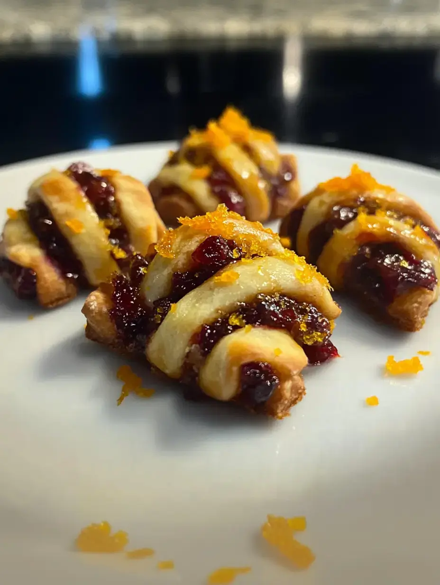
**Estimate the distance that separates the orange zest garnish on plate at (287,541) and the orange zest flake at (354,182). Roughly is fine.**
About 4 inches

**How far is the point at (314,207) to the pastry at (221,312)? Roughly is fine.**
About 2 inches

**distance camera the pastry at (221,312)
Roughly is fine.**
About 7 inches

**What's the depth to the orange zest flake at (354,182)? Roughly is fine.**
About 9 inches

